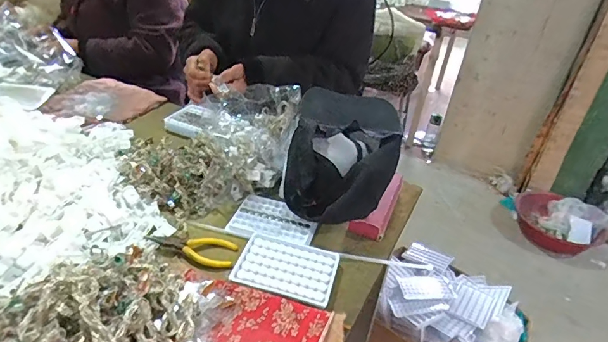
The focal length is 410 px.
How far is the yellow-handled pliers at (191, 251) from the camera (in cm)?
57.8
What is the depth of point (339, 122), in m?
0.619
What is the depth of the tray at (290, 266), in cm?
55.5
